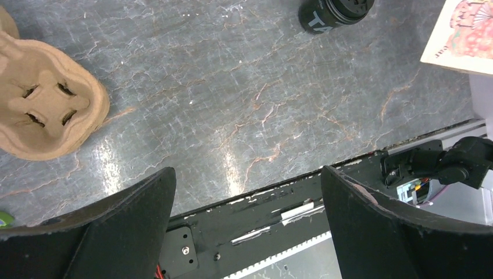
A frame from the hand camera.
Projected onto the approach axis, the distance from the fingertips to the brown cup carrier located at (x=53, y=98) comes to 0.137 metres.
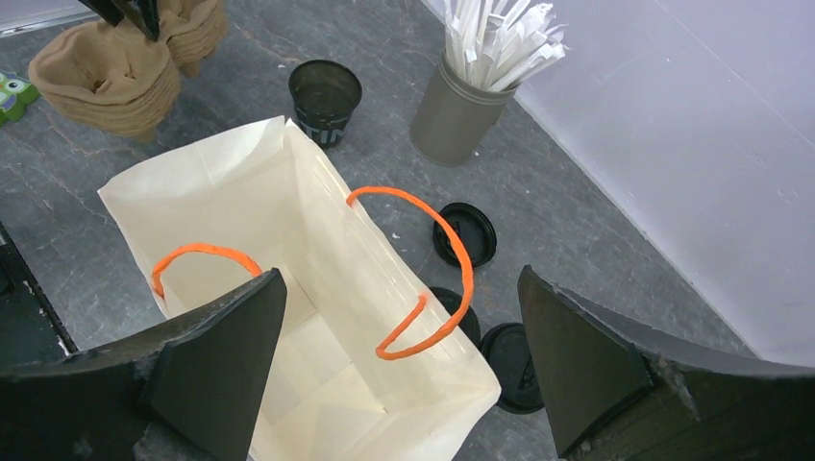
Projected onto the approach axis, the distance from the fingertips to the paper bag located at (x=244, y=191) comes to 0.119 metres.
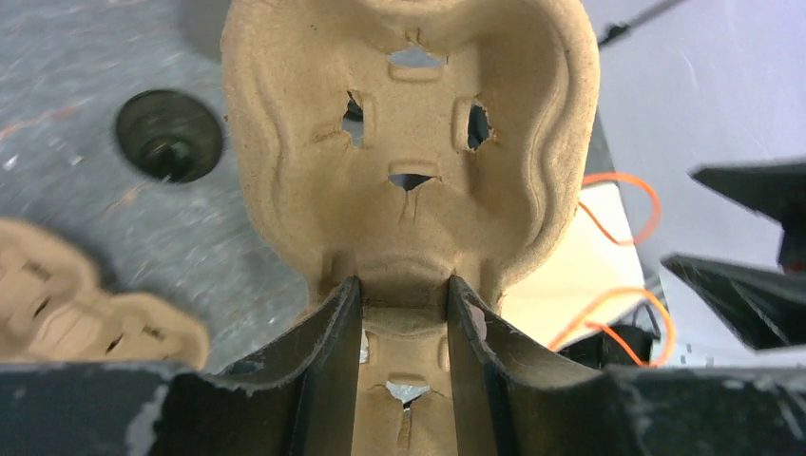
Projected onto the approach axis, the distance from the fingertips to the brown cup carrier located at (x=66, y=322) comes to 0.073 metres.
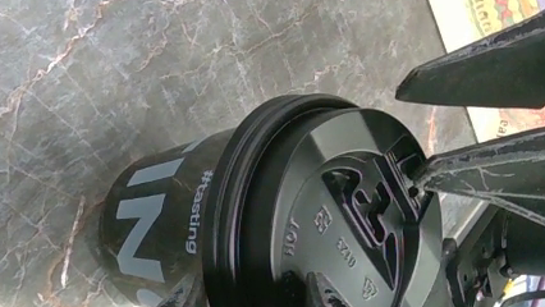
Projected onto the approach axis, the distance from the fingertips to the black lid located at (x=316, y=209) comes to 0.015 metres.
